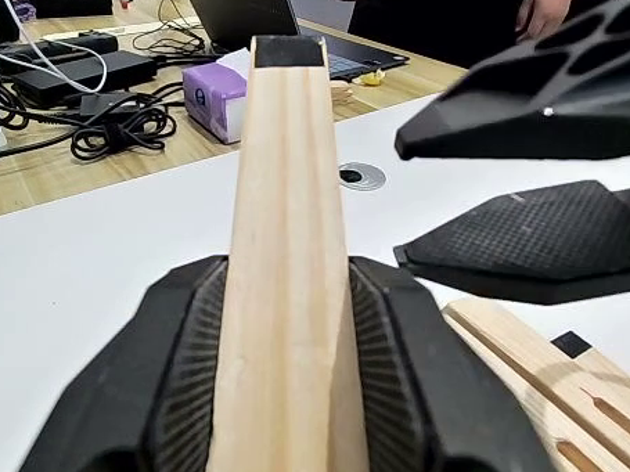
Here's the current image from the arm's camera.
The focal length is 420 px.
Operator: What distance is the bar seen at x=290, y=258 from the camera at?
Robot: It's roughly 97 mm from the lens.
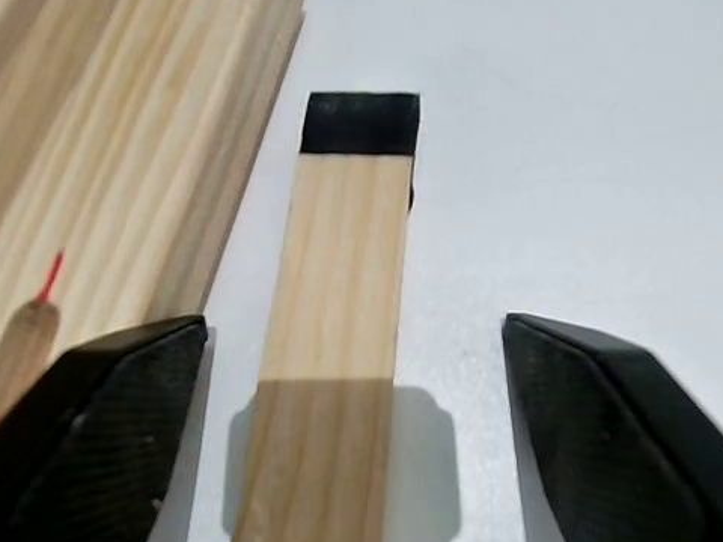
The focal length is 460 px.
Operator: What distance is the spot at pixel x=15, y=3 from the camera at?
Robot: It's roughly 114 mm from the lens.
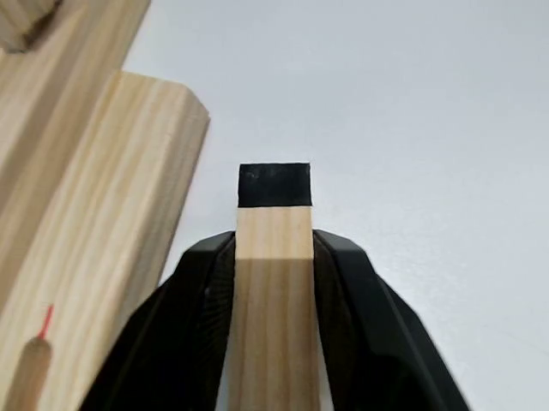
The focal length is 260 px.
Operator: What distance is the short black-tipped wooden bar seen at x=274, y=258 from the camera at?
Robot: It's roughly 89 mm from the lens.
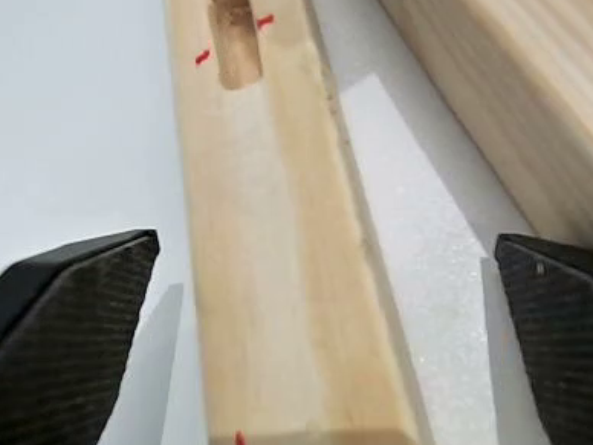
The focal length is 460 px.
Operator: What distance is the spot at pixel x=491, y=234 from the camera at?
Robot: It's roughly 104 mm from the lens.
